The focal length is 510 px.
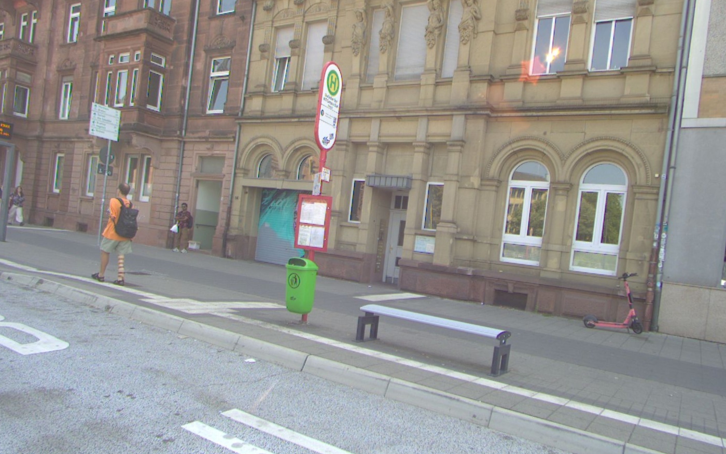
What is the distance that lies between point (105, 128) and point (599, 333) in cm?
1611

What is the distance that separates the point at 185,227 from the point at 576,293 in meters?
13.6

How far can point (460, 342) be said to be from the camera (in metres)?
7.66

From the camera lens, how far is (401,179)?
45.9 feet

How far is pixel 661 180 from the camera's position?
11.2m

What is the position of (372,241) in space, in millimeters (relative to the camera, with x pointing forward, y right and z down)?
(15071, 297, 423)

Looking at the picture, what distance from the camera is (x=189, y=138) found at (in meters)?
19.8

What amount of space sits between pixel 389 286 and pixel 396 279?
0.81 m

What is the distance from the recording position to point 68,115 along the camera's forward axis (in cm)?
2570

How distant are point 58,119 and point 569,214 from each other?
975 inches

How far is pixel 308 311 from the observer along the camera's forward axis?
22.9 feet

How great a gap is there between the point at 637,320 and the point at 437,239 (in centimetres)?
507

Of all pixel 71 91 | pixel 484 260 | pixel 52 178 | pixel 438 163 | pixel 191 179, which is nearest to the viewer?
pixel 484 260

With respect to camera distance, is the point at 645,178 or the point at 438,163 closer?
the point at 645,178

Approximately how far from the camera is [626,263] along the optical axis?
1156cm

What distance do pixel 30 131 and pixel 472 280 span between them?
81.1 ft

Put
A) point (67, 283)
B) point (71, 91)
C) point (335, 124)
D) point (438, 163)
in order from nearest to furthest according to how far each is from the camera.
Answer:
point (335, 124), point (67, 283), point (438, 163), point (71, 91)

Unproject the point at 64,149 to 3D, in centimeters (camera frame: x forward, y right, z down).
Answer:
(2528, -1435, -354)

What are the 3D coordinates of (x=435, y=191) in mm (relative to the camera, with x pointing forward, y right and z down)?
(14779, 2117, -991)

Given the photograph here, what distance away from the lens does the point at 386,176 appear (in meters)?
14.2

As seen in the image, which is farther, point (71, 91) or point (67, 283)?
point (71, 91)

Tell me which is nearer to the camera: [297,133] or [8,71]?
[297,133]

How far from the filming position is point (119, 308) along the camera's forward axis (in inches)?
278
